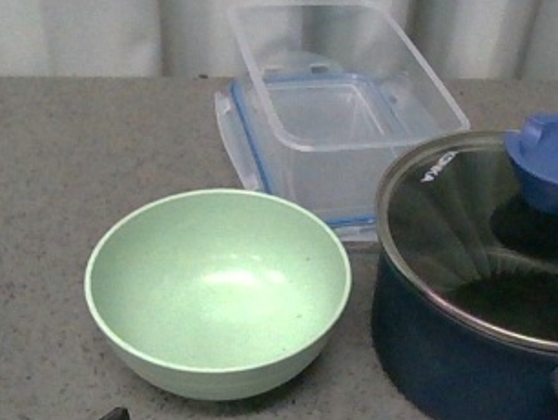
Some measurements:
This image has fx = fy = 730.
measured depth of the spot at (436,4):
0.68 m
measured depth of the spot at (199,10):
0.63 m
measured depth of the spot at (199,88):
0.65 m
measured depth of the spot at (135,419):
0.37 m
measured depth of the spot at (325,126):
0.61 m
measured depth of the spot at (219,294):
0.43 m
